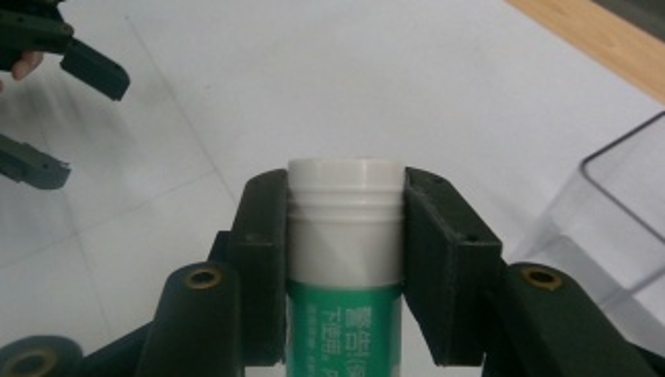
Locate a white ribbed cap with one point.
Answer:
(344, 244)

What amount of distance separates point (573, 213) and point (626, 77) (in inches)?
10.25

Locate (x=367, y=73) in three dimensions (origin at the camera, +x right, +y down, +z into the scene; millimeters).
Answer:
(26, -88, 344)

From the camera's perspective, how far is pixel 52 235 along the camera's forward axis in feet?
0.835

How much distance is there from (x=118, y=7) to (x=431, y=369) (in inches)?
14.97

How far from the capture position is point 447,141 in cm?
30.8

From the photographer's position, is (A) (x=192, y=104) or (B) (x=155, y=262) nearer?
(B) (x=155, y=262)

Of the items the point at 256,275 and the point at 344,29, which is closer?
the point at 256,275

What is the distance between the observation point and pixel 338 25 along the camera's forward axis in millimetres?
376

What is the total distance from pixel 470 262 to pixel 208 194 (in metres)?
0.227

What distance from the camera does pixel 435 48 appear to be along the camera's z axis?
0.363 m

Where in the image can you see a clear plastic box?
[651, 213]

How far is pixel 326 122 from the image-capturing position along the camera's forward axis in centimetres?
31.3

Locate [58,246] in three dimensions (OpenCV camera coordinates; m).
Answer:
(-0.160, 0.034, 0.251)

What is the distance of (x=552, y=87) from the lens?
1.120 feet

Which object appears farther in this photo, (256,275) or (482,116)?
(482,116)

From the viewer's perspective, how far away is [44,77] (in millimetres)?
328

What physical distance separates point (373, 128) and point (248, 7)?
174 millimetres

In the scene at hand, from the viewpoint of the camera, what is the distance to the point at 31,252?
0.812 feet
